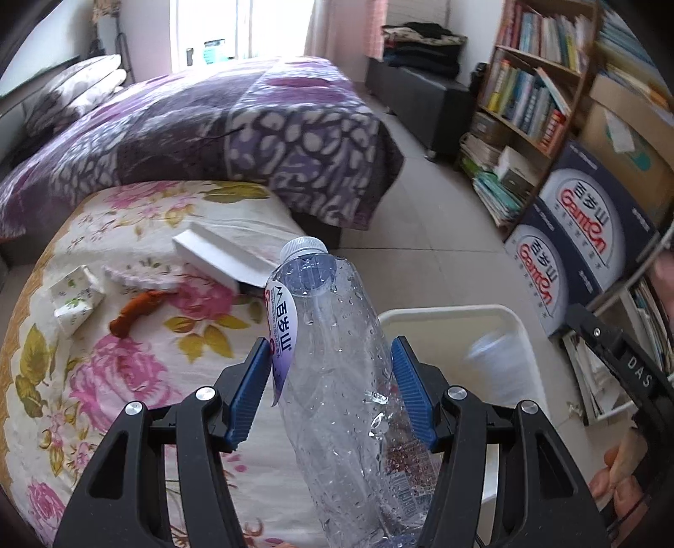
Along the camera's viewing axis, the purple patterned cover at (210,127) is 379 millimeters out.
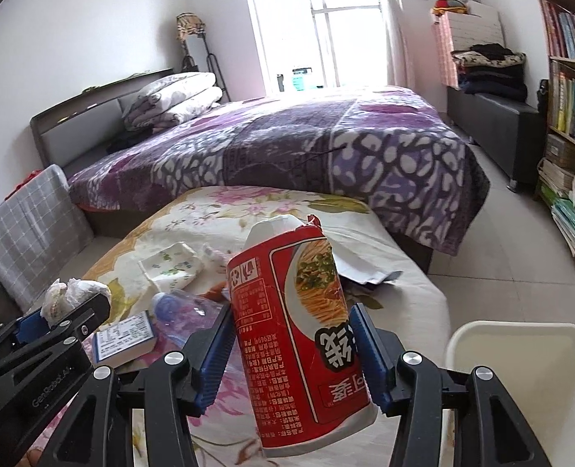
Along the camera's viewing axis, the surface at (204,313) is 228 millimeters out.
